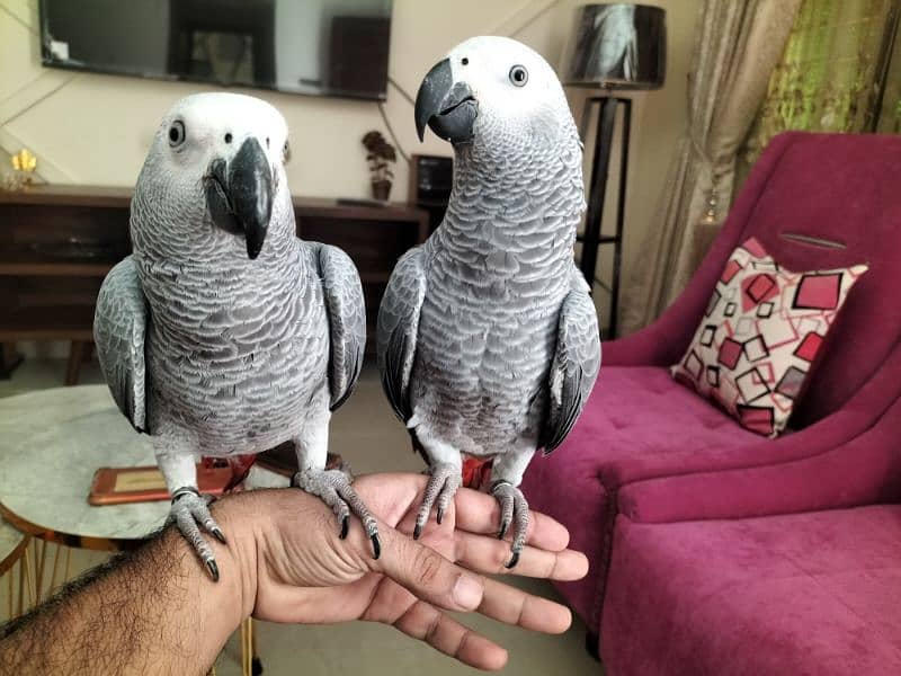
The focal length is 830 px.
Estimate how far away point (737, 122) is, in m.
2.747
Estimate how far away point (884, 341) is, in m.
1.736
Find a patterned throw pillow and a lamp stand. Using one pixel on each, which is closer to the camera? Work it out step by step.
Patterned throw pillow: pixel (763, 336), depth ≈ 183.9 cm
Lamp stand: pixel (601, 193), depth ≈ 291.8 cm
Depths: 183.9 < 291.8
Answer: patterned throw pillow
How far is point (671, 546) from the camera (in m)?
1.456
